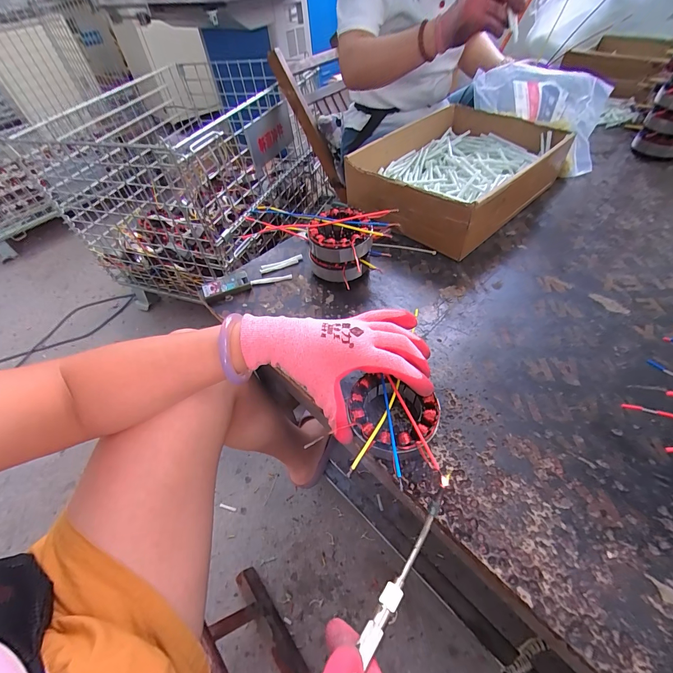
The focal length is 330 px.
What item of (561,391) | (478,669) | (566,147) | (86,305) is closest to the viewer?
(561,391)

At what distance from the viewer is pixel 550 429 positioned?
1.076 ft

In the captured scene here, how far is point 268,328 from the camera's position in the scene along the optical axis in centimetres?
30.4

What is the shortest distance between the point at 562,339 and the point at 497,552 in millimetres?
255

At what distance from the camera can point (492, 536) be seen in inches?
10.81

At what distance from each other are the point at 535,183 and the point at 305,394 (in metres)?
0.50

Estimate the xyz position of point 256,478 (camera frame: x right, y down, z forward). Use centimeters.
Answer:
(-21.0, 37.1, 86.9)

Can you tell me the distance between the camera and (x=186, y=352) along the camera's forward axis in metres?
0.30

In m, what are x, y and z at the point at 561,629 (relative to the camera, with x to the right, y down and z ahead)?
(0.159, 0.207, 0.236)

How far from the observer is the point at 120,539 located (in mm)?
320

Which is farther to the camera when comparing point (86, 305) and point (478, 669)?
point (86, 305)

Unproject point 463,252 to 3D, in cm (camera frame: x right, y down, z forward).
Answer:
(18.6, -12.3, 48.7)

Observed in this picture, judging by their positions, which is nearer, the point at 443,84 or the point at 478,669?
the point at 478,669

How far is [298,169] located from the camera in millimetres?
1271

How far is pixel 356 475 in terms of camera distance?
84.3 cm

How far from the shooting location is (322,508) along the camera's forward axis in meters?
0.81

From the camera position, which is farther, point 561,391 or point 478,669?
point 478,669

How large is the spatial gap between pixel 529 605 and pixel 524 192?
1.727 feet

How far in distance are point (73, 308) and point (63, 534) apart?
1.41 meters

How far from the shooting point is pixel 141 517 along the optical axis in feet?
1.08

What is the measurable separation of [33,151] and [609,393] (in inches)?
55.16

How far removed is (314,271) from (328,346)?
240mm

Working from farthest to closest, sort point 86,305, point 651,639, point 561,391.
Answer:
point 86,305, point 561,391, point 651,639
